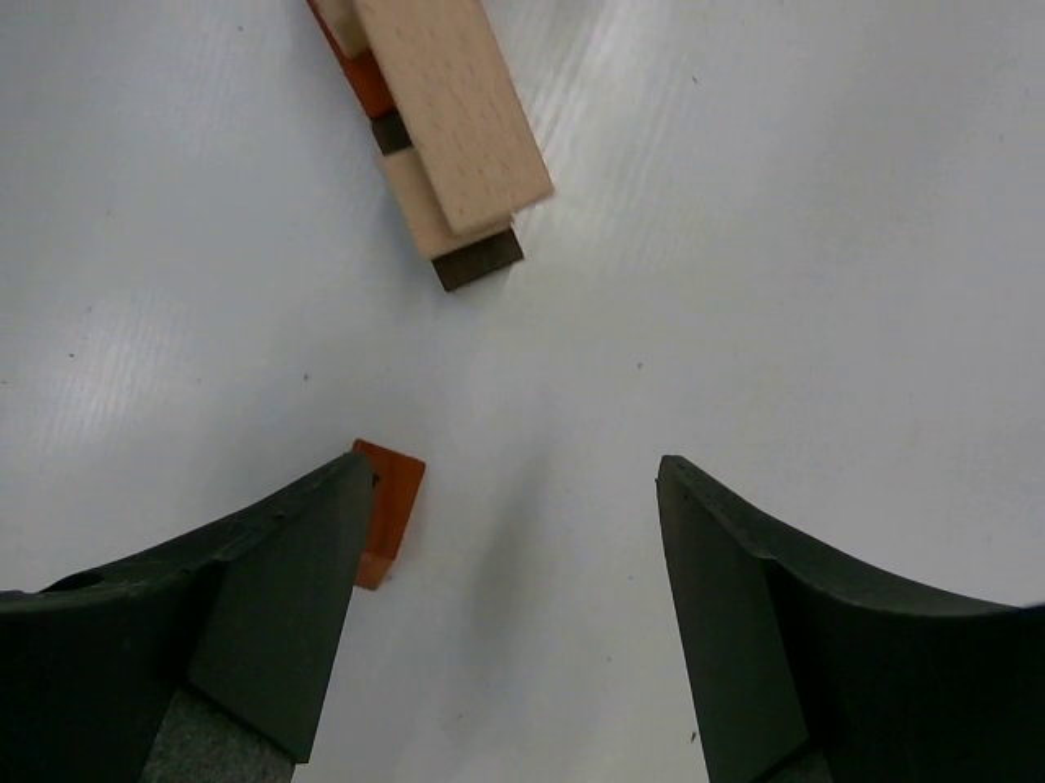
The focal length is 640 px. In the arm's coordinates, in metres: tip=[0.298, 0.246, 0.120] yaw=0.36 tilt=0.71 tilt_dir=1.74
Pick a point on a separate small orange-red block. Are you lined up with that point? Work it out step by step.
Separate small orange-red block: pixel (400, 473)
Spot straight below the gripper: (479, 388)
Offset right in the image ≈ -0.031 m
Offset up in the image ≈ -0.032 m
Image right, in the arm's axes = (cos(yaw), sin(yaw)) = (cos(0.36), sin(0.36)) = (0.936, 0.352)
Image up, in the arm's axes = (-sin(yaw), cos(yaw)) = (-0.352, 0.936)
Move = offset right · image right + offset up · image up = -0.031 · (0.936, 0.352) + (-0.032) · (-0.352, 0.936) = (-0.018, -0.041) m
New position = tip + move = (0.298, 0.246) + (-0.018, -0.041) = (0.280, 0.205) m
Distance to move = √((-0.018)² + (-0.041)²) = 0.045 m
Lined up (within 0.02 m)? 0.045 ≥ 0.02, so no
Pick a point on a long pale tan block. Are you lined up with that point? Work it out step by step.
Long pale tan block: pixel (436, 49)
Spot straight below the gripper: (479, 388)
Offset right in the image ≈ -0.015 m
Offset up in the image ≈ 0.101 m
Image right, in the arm's axes = (cos(yaw), sin(yaw)) = (cos(0.36), sin(0.36)) = (0.936, 0.352)
Image up, in the arm's axes = (-sin(yaw), cos(yaw)) = (-0.352, 0.936)
Move = offset right · image right + offset up · image up = -0.015 · (0.936, 0.352) + 0.101 · (-0.352, 0.936) = (-0.050, 0.089) m
New position = tip + move = (0.298, 0.246) + (-0.050, 0.089) = (0.248, 0.335) m
Distance to move = √((-0.050)² + 0.089²) = 0.102 m
Lined up (within 0.02 m)? 0.102 ≥ 0.02, so no
